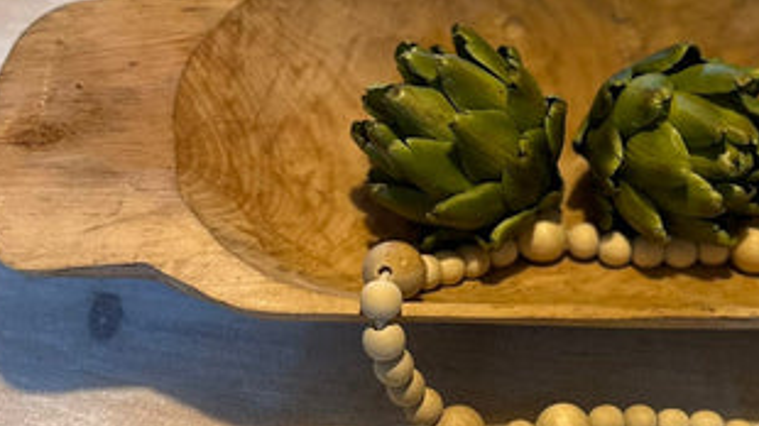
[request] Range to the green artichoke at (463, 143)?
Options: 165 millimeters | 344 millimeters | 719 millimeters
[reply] 719 millimeters
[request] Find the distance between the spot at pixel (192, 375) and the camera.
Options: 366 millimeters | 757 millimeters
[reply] 757 millimeters
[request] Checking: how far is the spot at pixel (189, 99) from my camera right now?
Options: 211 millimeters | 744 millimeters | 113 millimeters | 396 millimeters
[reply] 744 millimeters
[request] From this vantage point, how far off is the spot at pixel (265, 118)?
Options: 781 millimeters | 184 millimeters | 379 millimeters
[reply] 781 millimeters
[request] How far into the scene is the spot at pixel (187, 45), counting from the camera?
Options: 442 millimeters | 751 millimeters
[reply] 751 millimeters
